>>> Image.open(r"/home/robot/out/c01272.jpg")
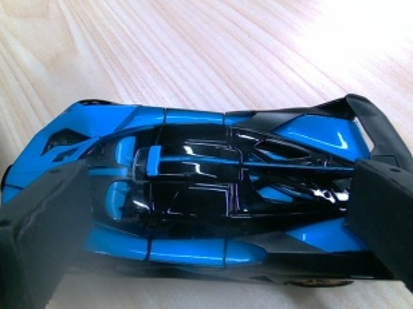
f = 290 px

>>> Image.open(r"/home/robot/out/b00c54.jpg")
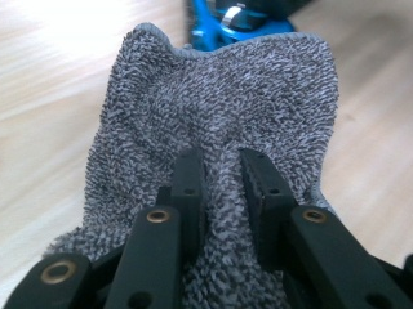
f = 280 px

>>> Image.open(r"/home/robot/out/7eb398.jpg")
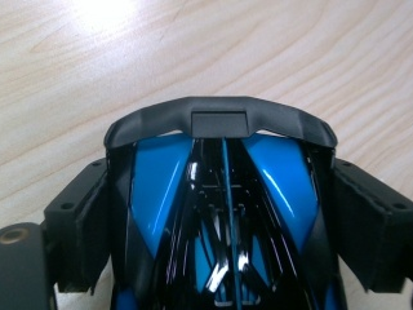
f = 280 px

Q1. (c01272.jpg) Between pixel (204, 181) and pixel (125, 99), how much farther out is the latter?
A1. 2.5 inches

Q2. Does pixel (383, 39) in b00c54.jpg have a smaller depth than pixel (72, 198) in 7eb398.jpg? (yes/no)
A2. no

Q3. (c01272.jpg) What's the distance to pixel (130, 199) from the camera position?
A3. 3.8 inches

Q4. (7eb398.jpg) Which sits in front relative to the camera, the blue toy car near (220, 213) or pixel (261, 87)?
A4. the blue toy car near (220, 213)

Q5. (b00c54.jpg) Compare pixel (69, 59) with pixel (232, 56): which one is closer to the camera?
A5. pixel (232, 56)

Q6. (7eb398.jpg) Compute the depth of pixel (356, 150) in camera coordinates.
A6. 5.0 inches

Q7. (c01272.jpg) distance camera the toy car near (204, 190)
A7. 3.6 inches

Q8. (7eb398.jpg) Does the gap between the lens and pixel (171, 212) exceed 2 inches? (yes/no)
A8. yes

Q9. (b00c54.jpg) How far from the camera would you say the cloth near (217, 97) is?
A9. 4.0 inches

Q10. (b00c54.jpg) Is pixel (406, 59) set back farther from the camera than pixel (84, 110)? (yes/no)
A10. yes

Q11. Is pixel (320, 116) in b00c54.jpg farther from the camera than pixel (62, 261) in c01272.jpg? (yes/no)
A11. yes

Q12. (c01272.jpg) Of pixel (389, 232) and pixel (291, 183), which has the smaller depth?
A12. pixel (389, 232)

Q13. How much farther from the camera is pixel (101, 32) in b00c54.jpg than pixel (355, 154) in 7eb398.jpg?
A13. 2.4 inches

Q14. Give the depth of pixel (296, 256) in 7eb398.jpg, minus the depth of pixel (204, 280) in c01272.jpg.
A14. -1.6 inches

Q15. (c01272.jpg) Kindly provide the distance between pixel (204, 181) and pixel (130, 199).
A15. 1.0 inches

